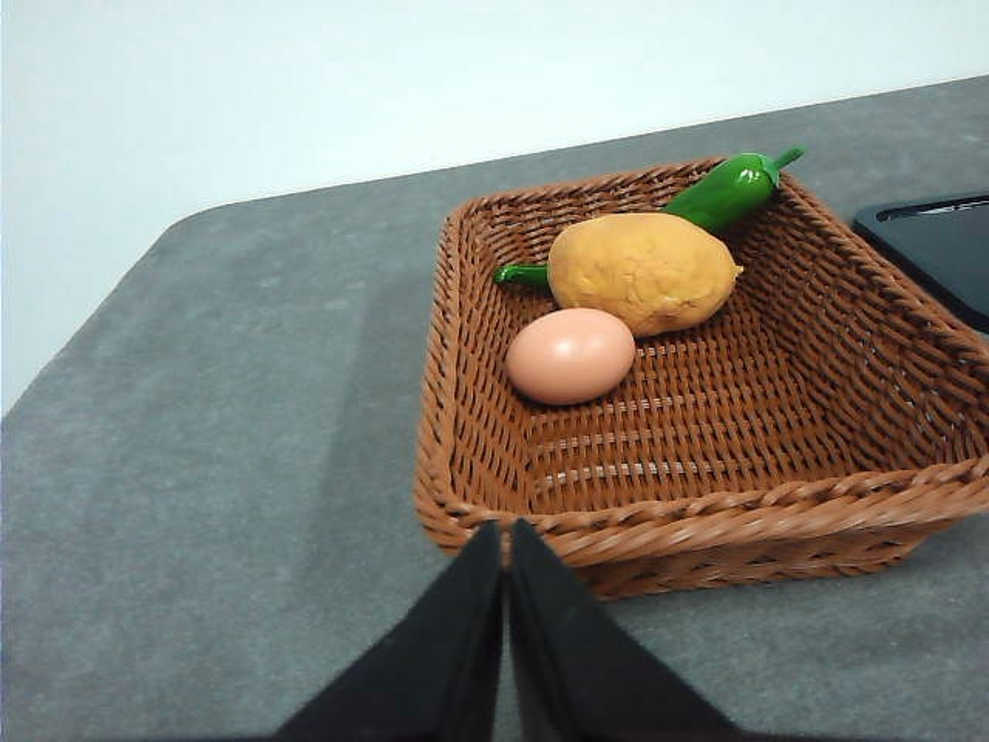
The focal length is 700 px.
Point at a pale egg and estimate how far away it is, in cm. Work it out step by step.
Pixel: (570, 354)
Edge pixels: (506, 369), (634, 344)
Size in the image = √((634 − 506)² + (369 − 344)²) = 130 px
Physical size ≈ 6.0 cm
Depth = focal length × physical size / size in the image = 700 × 6.0 / 130 = 32.3 cm
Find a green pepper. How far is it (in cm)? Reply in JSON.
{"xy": [723, 189], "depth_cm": 38.1}
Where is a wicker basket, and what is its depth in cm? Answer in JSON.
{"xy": [464, 464], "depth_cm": 24.4}
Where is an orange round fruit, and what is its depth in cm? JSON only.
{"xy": [642, 271], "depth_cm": 33.4}
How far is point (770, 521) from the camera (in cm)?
19.6
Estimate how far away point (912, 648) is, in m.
0.22
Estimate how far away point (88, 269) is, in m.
0.71
